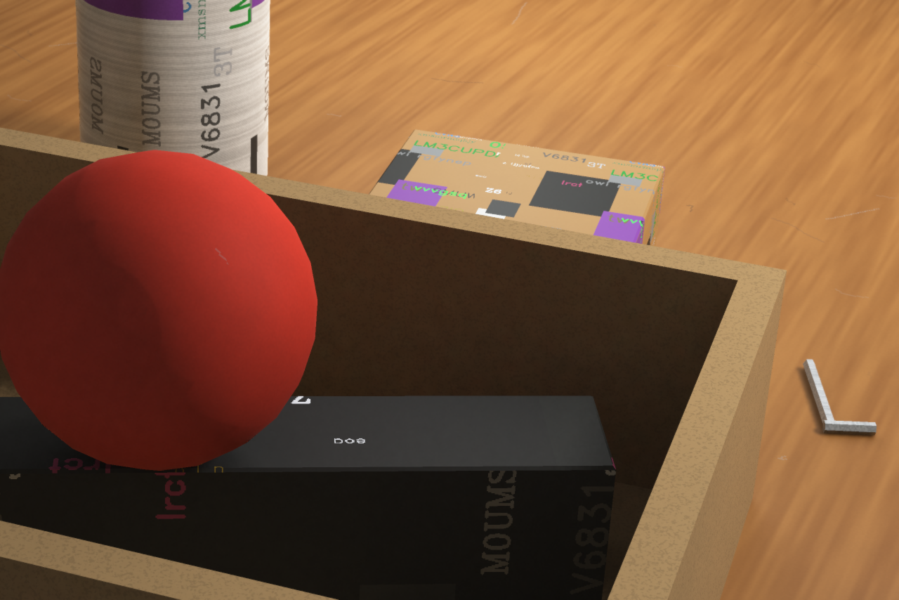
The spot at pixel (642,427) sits 22.4 inches from the camera.
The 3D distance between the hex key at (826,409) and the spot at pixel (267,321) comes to 9.2 inches.
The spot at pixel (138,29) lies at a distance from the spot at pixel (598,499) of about 10.9 inches.
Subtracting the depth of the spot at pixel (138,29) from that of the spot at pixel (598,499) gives -7.3 inches.
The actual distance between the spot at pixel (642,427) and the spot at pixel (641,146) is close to 10.4 inches.
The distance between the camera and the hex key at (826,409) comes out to 24.5 inches.
